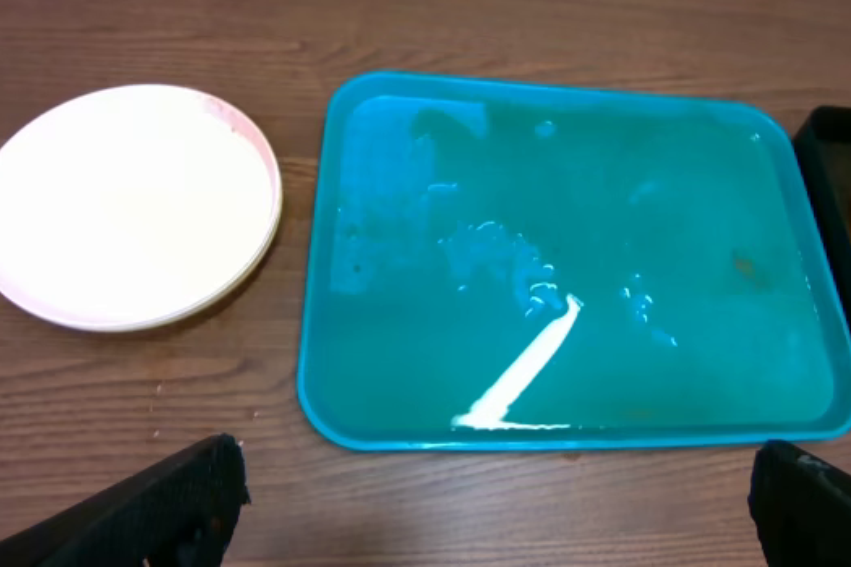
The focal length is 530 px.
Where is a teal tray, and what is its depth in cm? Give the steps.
Position in the image: (573, 297)
Opposite edges: (310, 261), (825, 261)
Size in pixels = 825 − 310 = 515 px
Actual size ≈ 41.0 cm
Distance = focal length × actual size / size in pixels = 530 × 41.0 / 515 = 42.2 cm
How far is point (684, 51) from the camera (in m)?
0.530
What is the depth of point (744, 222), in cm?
45.3
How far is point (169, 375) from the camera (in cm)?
33.4
